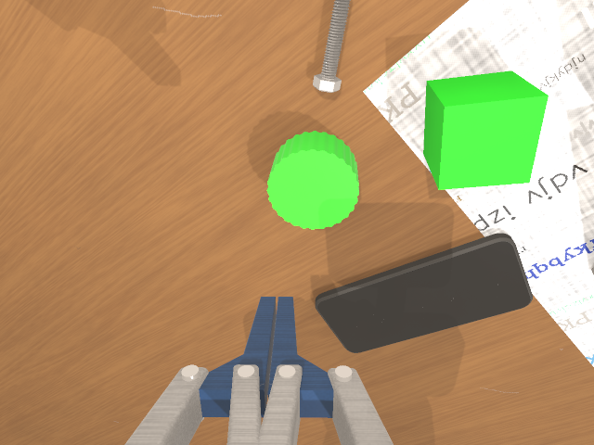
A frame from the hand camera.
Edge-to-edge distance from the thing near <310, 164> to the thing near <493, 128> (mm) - 39 mm
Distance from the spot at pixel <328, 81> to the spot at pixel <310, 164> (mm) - 43 mm
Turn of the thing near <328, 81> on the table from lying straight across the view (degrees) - 82°
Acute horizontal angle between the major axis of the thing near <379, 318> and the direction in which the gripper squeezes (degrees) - 29°
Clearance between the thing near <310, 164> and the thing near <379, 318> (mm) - 67 mm
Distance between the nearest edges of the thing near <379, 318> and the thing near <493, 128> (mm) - 60 mm
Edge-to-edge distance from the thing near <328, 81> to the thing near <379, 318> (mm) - 131 mm
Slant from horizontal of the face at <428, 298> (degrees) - 0°
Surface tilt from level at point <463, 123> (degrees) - 0°
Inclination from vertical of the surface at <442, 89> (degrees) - 0°
